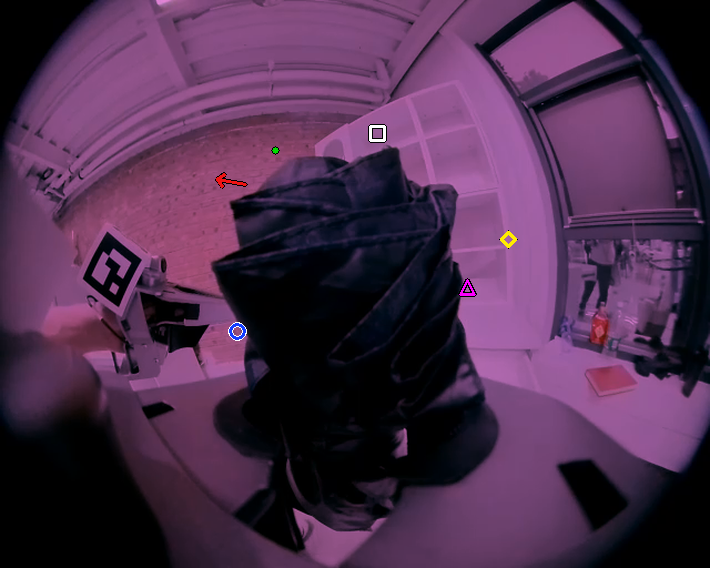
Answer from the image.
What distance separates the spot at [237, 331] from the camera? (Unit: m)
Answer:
1.17 m
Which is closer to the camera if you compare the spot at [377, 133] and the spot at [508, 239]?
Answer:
The spot at [508, 239]
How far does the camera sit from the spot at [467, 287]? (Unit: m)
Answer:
0.86 m
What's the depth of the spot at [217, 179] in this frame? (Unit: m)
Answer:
1.00 m
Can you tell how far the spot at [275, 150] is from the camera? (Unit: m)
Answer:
1.12 m
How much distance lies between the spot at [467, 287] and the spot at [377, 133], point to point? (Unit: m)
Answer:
1.15 m
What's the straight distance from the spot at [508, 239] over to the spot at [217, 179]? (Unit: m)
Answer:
1.93 m
